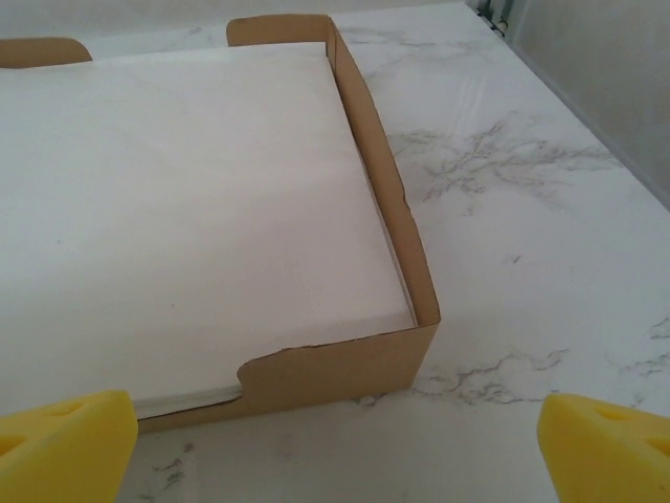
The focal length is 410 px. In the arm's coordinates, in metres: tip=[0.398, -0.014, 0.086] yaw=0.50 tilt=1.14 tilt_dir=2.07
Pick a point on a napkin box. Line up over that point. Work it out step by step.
Napkin box: pixel (345, 377)
Spot straight below the gripper: (337, 479)
Gap right in the image ~ 0.003 m
Gap up in the image ~ 0.026 m
Image right, in the arm's axes = (cos(yaw), sin(yaw)) = (cos(0.50), sin(0.50)) = (0.878, 0.479)
Image up, in the arm's axes = (-sin(yaw), cos(yaw)) = (-0.479, 0.878)
Move = gap right * image right + gap up * image up = 0.003 * (0.878, 0.479) + 0.026 * (-0.479, 0.878) = (-0.010, 0.024) m
New position = tip + move = (0.398, -0.014) + (-0.010, 0.024) = (0.388, 0.010) m
Distance to move = sqrt((-0.010)**2 + 0.024**2) = 0.026 m
Already lined up (within 0.02 m)? 0.026 >= 0.02, so no
